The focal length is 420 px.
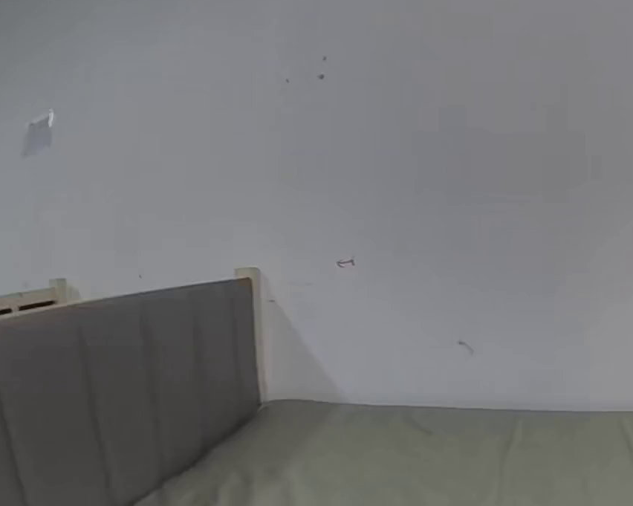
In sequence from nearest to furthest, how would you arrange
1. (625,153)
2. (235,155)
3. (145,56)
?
(625,153) < (235,155) < (145,56)

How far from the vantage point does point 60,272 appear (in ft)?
4.99

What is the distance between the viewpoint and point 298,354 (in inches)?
47.75

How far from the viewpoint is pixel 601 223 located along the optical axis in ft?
3.11

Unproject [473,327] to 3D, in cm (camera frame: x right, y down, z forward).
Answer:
(41.5, 19.2, 105.5)

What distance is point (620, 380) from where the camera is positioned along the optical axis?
0.91 metres

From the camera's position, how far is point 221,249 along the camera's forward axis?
1.29m

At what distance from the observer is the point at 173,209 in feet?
4.42

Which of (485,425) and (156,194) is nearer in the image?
(485,425)

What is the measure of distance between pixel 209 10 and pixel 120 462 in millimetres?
1370

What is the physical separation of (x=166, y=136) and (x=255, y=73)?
1.155 feet

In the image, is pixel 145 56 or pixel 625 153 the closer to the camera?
pixel 625 153

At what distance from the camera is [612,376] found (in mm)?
919

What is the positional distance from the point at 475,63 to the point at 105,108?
126.3cm

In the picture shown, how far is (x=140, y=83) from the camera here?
140.5 cm

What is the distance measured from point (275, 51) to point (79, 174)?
2.783ft

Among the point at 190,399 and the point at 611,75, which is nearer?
the point at 190,399

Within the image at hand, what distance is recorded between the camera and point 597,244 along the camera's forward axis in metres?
0.95

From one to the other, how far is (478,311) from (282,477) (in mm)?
662

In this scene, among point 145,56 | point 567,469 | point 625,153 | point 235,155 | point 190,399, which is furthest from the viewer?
point 145,56

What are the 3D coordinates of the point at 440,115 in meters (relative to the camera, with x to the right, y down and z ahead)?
(0.316, -0.385, 1.094)

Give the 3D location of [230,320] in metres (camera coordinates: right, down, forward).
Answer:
(-0.218, 0.161, 1.050)

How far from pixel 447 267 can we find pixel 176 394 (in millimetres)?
734
